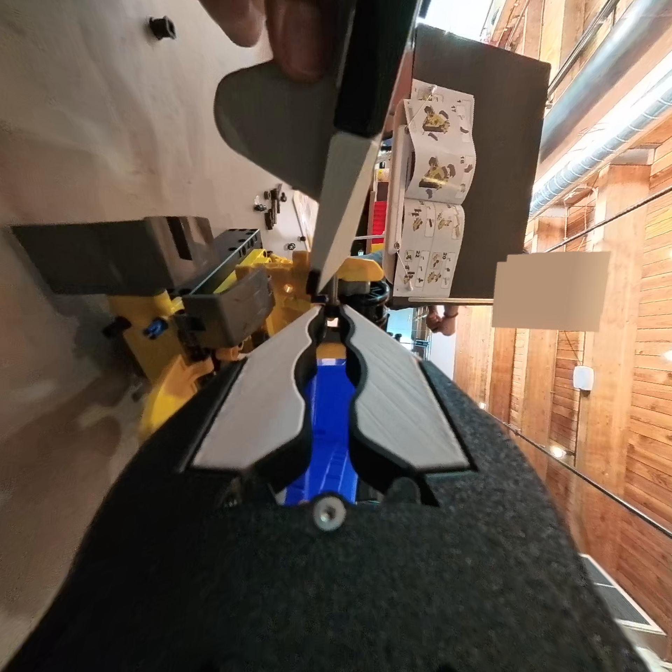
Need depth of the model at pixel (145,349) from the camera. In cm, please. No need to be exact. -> About 12 centimetres.
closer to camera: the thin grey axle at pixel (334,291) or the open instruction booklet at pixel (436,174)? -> The thin grey axle.
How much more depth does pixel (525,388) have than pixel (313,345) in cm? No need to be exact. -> About 414 centimetres.
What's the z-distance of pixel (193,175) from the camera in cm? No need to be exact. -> About 17 centimetres.
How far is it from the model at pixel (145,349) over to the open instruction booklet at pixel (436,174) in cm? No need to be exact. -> About 54 centimetres.
